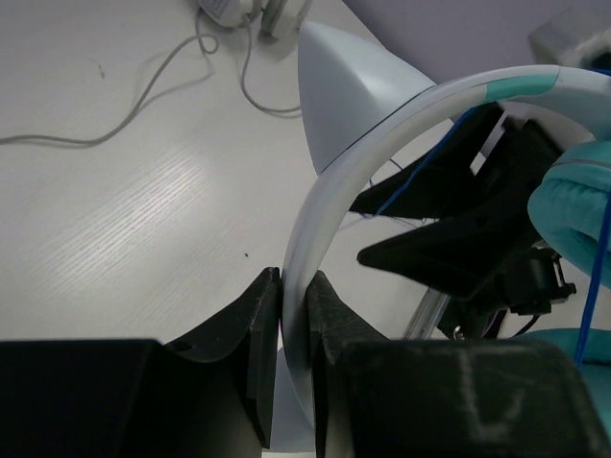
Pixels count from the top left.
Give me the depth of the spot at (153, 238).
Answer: Measured from the camera, the spot at (153, 238) is 0.411 m away.
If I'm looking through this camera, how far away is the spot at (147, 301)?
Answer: The depth of the spot at (147, 301) is 0.388 m.
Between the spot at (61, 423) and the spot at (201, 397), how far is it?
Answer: A string stretched from the spot at (201, 397) to the spot at (61, 423) would measure 0.021 m.
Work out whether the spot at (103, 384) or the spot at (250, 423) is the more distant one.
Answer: Comparing the spot at (250, 423) and the spot at (103, 384), the more distant object is the spot at (250, 423).
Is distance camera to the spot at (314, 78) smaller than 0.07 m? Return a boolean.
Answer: False
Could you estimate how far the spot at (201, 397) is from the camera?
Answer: The depth of the spot at (201, 397) is 0.049 m.
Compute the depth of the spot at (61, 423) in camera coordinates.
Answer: The spot at (61, 423) has a depth from the camera of 0.029 m.
